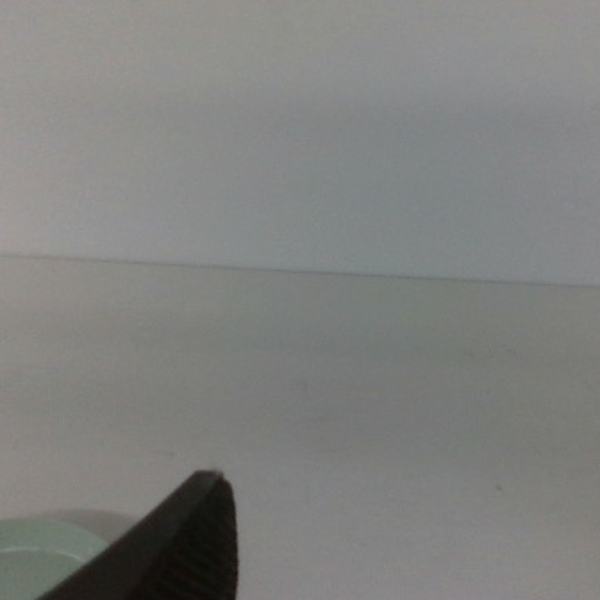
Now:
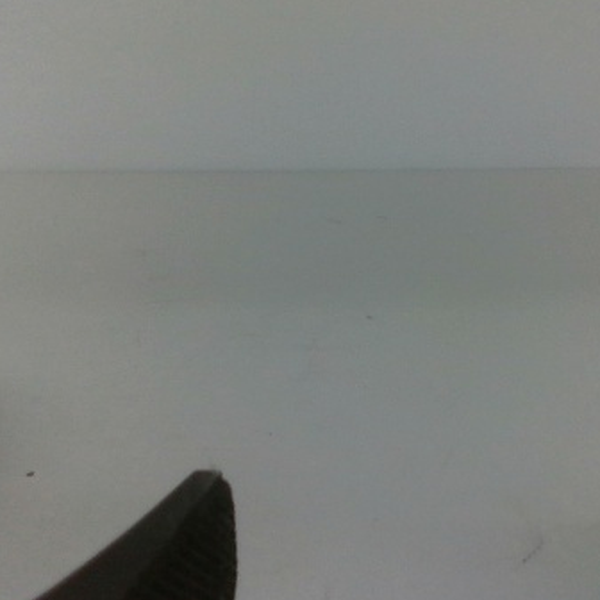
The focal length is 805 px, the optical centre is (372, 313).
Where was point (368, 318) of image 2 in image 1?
[517, 489]
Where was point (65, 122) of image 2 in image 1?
[240, 227]
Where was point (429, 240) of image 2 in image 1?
[571, 386]
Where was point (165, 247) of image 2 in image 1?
[334, 375]
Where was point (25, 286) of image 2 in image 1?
[221, 418]
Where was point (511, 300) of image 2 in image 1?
out of view
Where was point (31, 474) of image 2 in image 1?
out of view
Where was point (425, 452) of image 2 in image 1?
out of view
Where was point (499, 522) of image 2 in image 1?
out of view
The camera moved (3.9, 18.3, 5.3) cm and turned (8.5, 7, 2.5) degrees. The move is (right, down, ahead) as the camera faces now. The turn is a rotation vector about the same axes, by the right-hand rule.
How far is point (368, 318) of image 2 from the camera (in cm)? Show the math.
Match in image 1: (517, 489)
Lens distortion: small
With the camera's turn undone = (517, 489) rotated by (-8.5, -7, -2.5) degrees = (432, 611)
Parallax in y = 611 − 318 = 293 px
Pixels from centre = 611 − 313 = 298 px
Depth = (focal length × move down − pixels from centre × move ahead) / parallax = (805 × 18.3 − 298 × 5.3) / 293 = (14731.5 − 1579.4) / 293 = 13152.1 / 293 = 44.9 cm
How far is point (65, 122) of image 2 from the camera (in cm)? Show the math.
Match in image 1: (240, 227)
Lens distortion: small
With the camera's turn undone = (240, 227) rotated by (-8.5, -7, -2.5) degrees = (136, 354)
Parallax in y = 354 − 122 = 232 px
Pixels from centre = 354 − 313 = 41 px
Depth = (focal length × move down − pixels from centre × move ahead) / parallax = (805 × 18.3 − 41 × 5.3) / 232 = (14731.5 − 217.3) / 232 = 14514.2 / 232 = 62.6 cm
